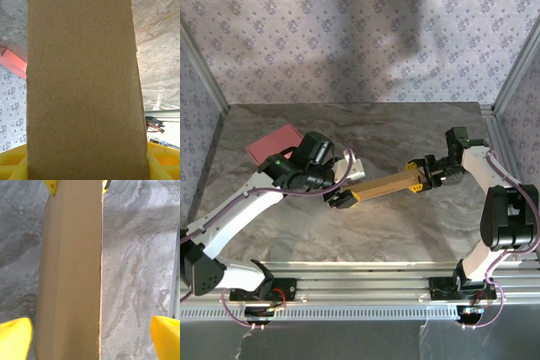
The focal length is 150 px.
the depth at point (x=106, y=274)?
A: 95 millimeters
B: 333 millimeters
C: 51 millimeters
D: 178 millimeters
Answer: B
Am I right that point (x=21, y=187) is closer to the camera than the box at (x=71, y=273), or not?
A: Yes
B: No
Answer: B
how far point (x=106, y=274) from point (x=134, y=288)
A: 119 millimeters
B: 70 millimeters
Answer: B
Is point (x=112, y=240) in excess of 200 millimeters from the lens?
A: Yes
B: No
Answer: A
Compute the depth of point (x=20, y=267) in camera coordinates.
A: 675 millimeters
B: 341 millimeters
Answer: B
Say the depth of point (x=38, y=279).
A: 331 millimeters
B: 652 millimeters
Answer: A
What depth does the camera see point (x=134, y=288) at?
A: 323 millimeters
B: 181 millimeters
Answer: A
What distance is there between the box at (x=71, y=273) and point (x=38, y=279)?
A: 131 millimeters
B: 587 millimeters
C: 356 millimeters
D: 216 millimeters
Answer: D
